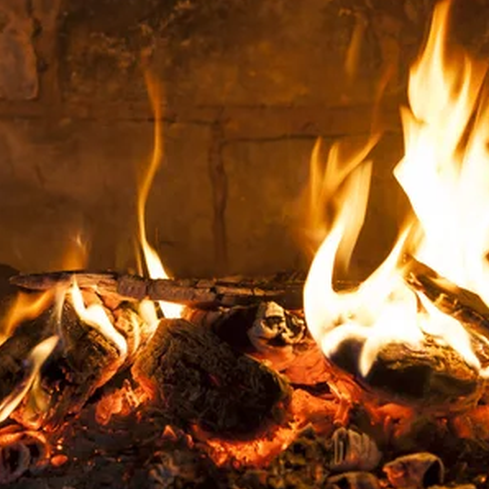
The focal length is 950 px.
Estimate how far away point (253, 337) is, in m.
2.77
